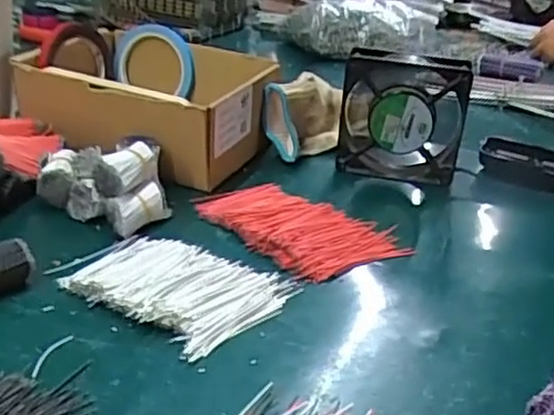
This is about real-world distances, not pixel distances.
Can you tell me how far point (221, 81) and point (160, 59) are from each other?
0.078 meters

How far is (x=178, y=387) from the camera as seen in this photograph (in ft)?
1.253

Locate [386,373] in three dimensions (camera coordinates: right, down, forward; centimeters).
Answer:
(6.8, 10.2, 39.9)

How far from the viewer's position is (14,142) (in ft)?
1.934

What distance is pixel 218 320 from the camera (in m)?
0.433

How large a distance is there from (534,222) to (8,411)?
45.7cm

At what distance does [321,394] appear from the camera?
0.373 metres

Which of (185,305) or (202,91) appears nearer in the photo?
(185,305)

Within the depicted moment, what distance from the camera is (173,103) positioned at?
1.887 feet

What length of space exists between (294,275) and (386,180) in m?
0.214

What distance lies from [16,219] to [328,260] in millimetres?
250

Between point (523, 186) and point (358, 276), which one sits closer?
point (358, 276)

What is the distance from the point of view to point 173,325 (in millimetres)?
425

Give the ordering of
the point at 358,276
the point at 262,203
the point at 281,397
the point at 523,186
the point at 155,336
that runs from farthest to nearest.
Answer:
the point at 523,186 > the point at 262,203 > the point at 358,276 > the point at 155,336 > the point at 281,397

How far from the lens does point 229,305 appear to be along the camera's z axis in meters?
0.447

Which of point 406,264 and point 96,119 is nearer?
point 406,264

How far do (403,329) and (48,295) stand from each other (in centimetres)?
24.3

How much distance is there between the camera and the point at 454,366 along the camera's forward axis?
1.339 feet

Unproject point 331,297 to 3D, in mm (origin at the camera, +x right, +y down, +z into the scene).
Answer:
(40, 66, 476)

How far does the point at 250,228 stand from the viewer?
538 mm

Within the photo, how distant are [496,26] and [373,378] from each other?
115.3 cm

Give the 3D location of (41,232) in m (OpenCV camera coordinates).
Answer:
(-0.184, 0.020, 0.526)

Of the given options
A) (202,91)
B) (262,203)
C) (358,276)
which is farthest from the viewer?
(202,91)
